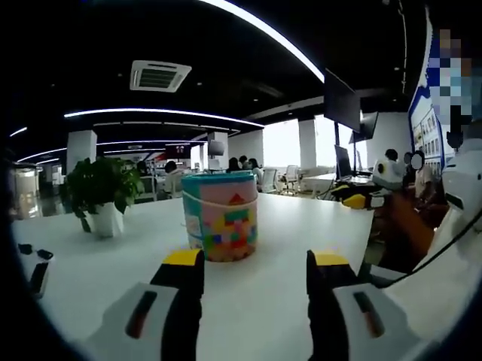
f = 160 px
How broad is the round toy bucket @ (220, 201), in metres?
0.172 metres
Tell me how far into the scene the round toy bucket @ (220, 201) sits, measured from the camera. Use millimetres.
324 millimetres
